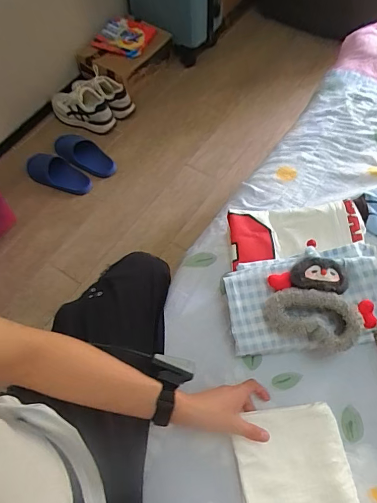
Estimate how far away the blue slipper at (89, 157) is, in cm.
140.0
